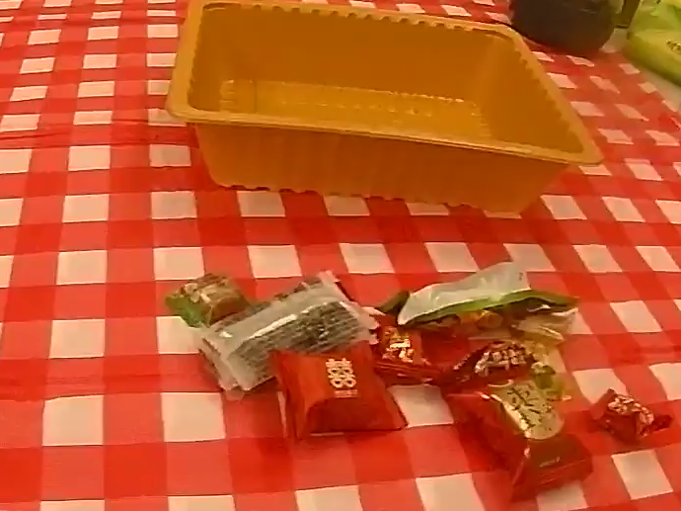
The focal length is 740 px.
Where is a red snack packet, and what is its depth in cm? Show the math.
Position in the image: (329, 390)
Edges: (334, 352), (343, 430)
Apparent span = √((343 - 334)² + (430 - 352)²) = 79 px
Real span ≈ 3.6 cm
Depth = focal length · real span / apparent span = 740 · 3.6 / 79 = 33.7 cm
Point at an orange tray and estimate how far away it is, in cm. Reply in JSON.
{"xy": [307, 96], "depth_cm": 56.5}
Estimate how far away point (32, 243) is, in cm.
41.7
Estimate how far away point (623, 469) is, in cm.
33.4
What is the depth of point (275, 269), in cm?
41.7
